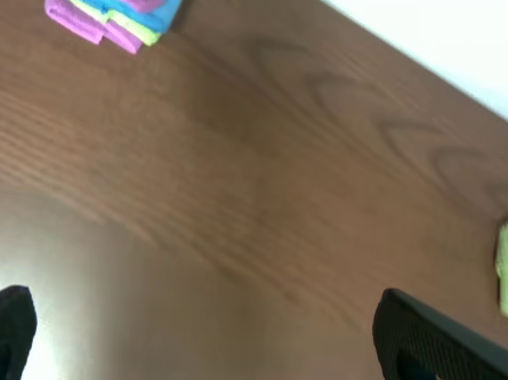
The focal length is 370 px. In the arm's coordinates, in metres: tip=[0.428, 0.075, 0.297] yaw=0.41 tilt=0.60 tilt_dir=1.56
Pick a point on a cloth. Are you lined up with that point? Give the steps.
Cloth: at (63, 10)
Where the gripper would land if lowered vertically: (121, 228)
Error right in the image ≈ -0.066 m
Error up in the image ≈ 0.215 m
Image right, in the arm's axes = (cos(yaw), sin(yaw)) = (cos(0.41), sin(0.41)) = (0.917, 0.399)
Image up, in the arm's axes = (-sin(yaw), cos(yaw)) = (-0.399, 0.917)
Move = error right × image right + error up × image up = -0.066 × (0.917, 0.399) + 0.215 × (-0.399, 0.917) = (-0.146, 0.171) m
New position = tip + move = (0.428, 0.075) + (-0.146, 0.171) = (0.282, 0.246) m
Length of the move = √((-0.146)² + 0.171²) = 0.225 m
Lined up (within 0.02 m)? 0.225 ≥ 0.02, so no
